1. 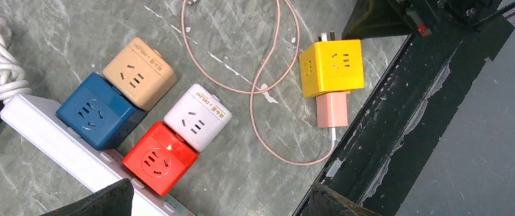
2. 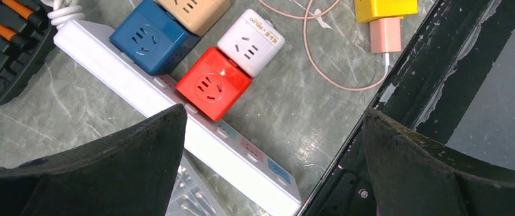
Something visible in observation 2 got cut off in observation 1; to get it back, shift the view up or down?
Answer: down
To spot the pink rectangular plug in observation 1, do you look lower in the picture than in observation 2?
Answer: yes
